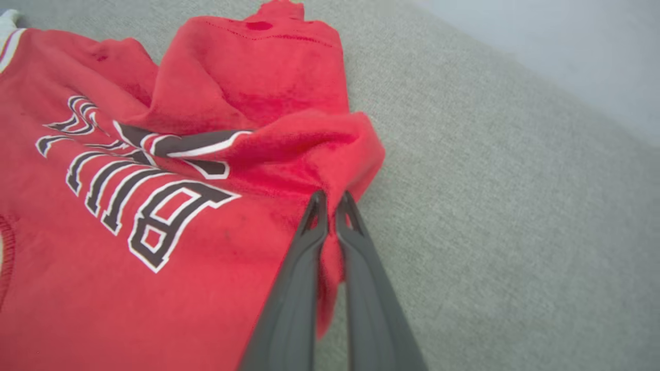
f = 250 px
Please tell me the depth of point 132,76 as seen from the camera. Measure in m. 0.171 m
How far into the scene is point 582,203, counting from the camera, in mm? 184 mm
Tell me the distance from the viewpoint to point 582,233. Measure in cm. 17.4 cm
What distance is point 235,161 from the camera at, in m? 0.132 m
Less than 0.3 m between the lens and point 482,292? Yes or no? Yes
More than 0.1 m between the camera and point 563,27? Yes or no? Yes
